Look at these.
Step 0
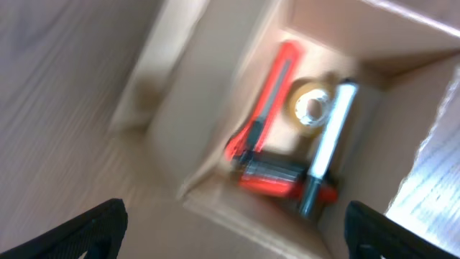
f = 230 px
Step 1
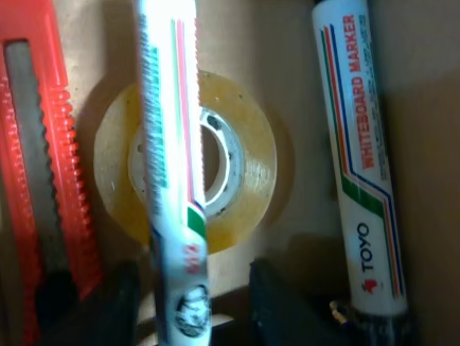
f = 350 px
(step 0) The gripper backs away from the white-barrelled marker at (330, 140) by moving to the left.
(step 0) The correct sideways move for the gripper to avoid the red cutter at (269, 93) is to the left.
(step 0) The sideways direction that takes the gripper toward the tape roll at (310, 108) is right.
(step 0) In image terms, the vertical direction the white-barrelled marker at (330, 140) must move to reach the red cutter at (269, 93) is up.
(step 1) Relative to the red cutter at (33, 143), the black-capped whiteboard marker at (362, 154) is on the right in the image.
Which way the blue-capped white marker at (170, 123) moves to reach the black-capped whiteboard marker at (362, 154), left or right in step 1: right.
